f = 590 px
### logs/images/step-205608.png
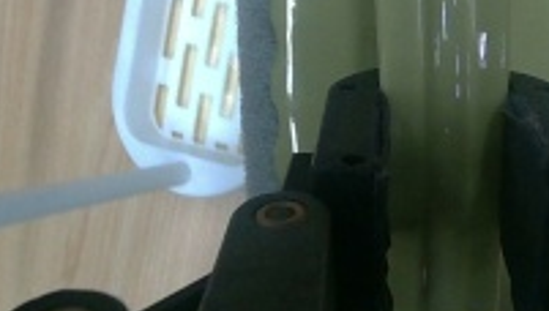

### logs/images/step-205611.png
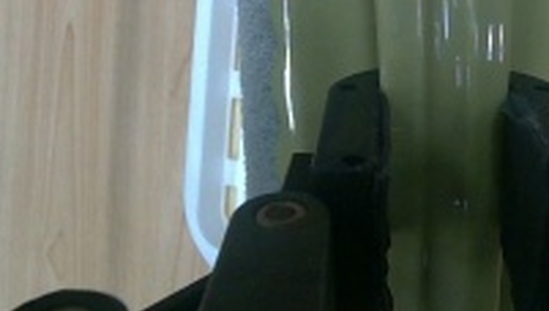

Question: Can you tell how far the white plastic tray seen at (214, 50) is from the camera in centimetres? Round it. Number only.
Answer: 21

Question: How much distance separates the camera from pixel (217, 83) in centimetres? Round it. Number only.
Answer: 21

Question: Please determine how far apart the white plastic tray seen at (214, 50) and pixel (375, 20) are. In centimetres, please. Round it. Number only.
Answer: 11

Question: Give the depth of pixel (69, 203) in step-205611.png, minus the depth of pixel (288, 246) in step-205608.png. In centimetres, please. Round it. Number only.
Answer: 21

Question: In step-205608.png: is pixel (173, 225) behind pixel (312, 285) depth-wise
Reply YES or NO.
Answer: YES

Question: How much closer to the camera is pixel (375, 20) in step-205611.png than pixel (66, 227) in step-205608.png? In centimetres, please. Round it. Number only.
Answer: 16

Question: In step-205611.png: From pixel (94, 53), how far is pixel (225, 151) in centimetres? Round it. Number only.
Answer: 8

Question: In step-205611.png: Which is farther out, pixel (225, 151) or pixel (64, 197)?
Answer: pixel (64, 197)

